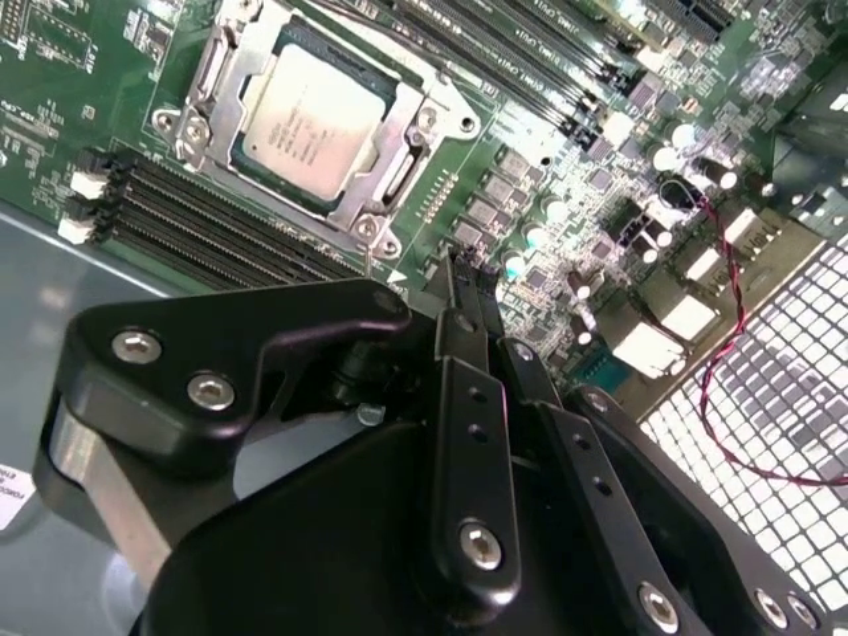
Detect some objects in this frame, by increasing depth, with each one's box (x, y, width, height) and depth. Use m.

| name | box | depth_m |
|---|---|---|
| white wire mesh | [643, 238, 205, 373] | 0.159 |
| silver CPU processor | [151, 0, 330, 260] | 0.180 |
| green motherboard | [0, 0, 841, 388] | 0.189 |

